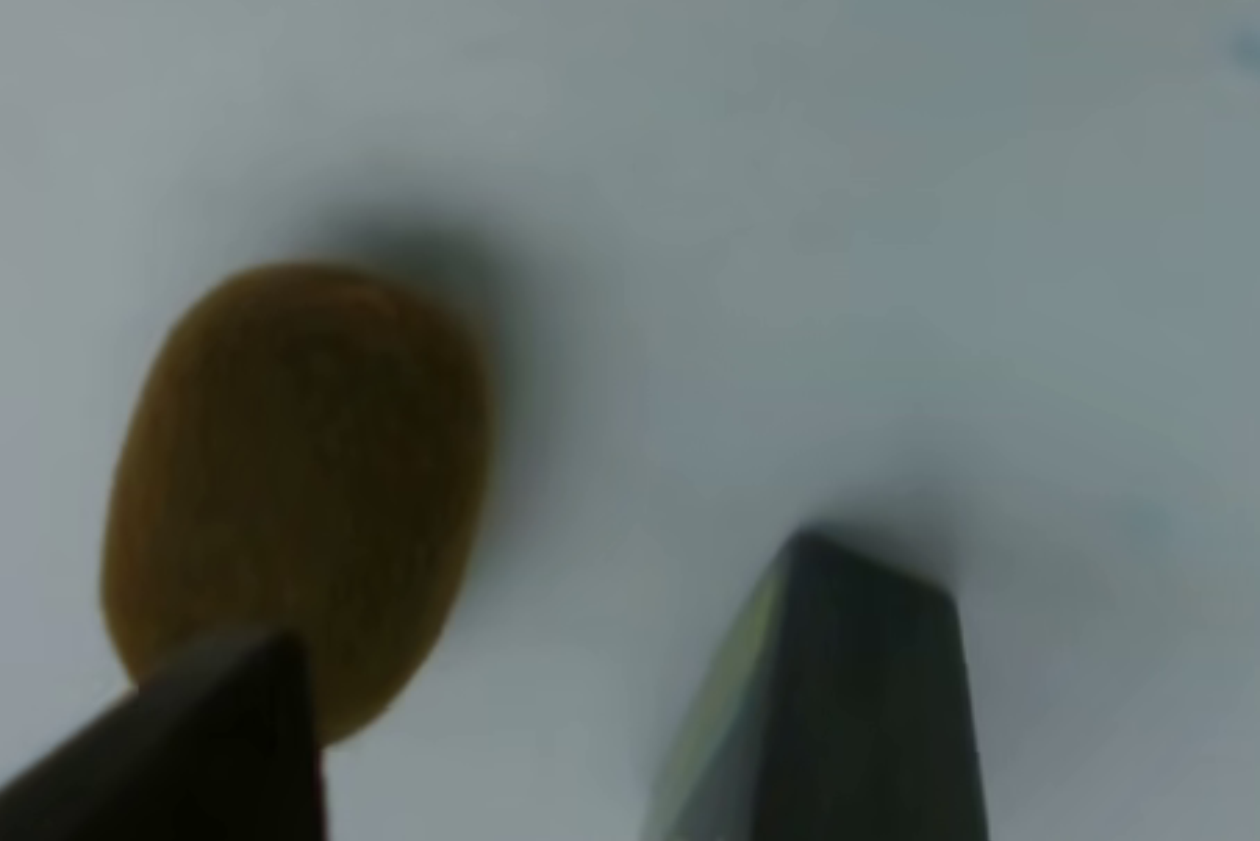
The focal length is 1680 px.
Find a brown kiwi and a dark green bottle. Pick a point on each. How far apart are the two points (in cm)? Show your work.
Brown kiwi: at (295, 476), depth ≈ 23.8 cm
Dark green bottle: at (825, 736), depth ≈ 22.5 cm
Gap in the image plane ≈ 8.2 cm
Depth gap = 23.8 - 22.5 = 1.3 cm
Total distance = √(gap in the image plane² + depth gap²) = √(8.2² + 1.3²) = 8.3 cm
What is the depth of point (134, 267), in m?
0.29
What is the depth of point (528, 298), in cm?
29.0
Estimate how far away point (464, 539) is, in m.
0.26
